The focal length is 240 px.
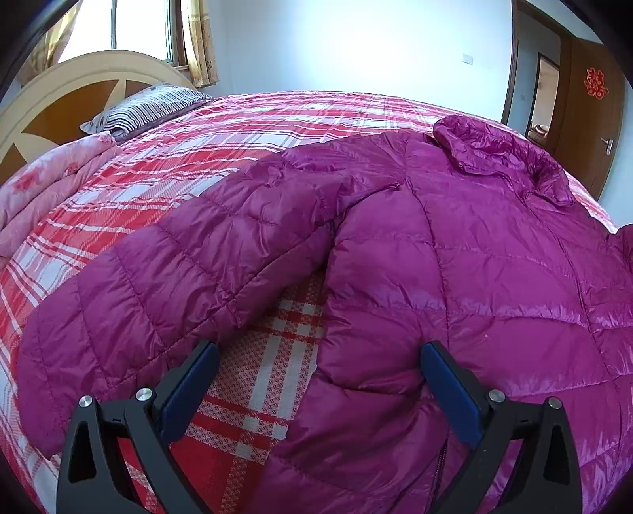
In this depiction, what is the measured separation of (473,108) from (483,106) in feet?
0.35

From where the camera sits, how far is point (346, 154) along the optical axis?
237 millimetres

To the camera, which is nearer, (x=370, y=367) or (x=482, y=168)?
(x=370, y=367)

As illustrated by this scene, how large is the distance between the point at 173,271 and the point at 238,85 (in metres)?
2.29

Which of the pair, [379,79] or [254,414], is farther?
[379,79]

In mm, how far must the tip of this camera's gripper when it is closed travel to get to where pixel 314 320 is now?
8

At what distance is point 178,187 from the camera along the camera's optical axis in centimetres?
24.4

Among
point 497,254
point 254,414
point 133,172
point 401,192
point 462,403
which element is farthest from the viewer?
point 133,172

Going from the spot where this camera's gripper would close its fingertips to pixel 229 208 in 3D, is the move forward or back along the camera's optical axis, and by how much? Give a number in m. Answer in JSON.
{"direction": "forward", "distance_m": 0.046}

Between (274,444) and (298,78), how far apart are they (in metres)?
2.22

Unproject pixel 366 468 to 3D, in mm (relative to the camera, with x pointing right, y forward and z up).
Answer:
(18, 68, -74)

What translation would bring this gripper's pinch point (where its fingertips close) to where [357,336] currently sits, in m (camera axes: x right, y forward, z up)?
(0.018, -0.021, 0.005)

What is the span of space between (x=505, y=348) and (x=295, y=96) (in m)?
1.02

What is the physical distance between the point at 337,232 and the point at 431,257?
0.06 meters

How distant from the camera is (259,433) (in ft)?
0.30

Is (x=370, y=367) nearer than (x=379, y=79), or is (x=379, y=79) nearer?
(x=370, y=367)

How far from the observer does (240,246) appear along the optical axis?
146mm

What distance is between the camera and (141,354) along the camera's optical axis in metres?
0.10

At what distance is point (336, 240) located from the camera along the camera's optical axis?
6.04 inches

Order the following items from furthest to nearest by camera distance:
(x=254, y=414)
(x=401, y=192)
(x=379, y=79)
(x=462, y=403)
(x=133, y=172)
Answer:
(x=379, y=79), (x=133, y=172), (x=401, y=192), (x=254, y=414), (x=462, y=403)

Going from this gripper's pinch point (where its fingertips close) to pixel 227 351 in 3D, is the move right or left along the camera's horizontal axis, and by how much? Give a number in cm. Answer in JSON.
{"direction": "left", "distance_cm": 4.8}

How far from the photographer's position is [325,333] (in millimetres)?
115

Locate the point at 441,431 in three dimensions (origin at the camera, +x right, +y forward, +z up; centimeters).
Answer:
(5.0, 7.4, -6.5)

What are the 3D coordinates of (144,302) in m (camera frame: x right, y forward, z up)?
(-0.107, 0.121, -0.019)

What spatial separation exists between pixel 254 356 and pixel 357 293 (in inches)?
2.48

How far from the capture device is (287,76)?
153.9cm

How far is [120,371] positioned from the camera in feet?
0.30
